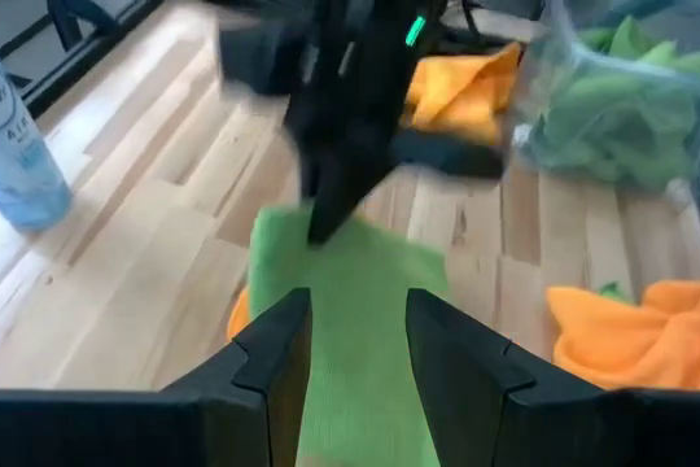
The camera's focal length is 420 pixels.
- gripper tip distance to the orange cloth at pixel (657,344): 0.29 m
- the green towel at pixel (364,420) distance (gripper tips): 0.20 m
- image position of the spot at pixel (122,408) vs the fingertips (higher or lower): lower
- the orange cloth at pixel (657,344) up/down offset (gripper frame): 0.11 m down
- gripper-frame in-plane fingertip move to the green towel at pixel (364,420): 0.02 m right, 0.16 m down
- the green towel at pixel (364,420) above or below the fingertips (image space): below
